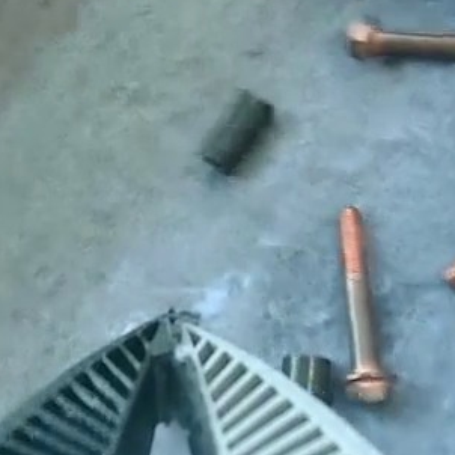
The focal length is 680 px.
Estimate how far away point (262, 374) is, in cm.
11.1
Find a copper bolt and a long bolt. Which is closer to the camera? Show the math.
Copper bolt: pixel (368, 39), depth ≈ 27.6 cm
Long bolt: pixel (368, 383), depth ≈ 23.0 cm
Comparison: 23.0 < 27.6
Answer: long bolt
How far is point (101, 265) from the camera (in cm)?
31.3
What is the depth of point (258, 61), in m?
0.31
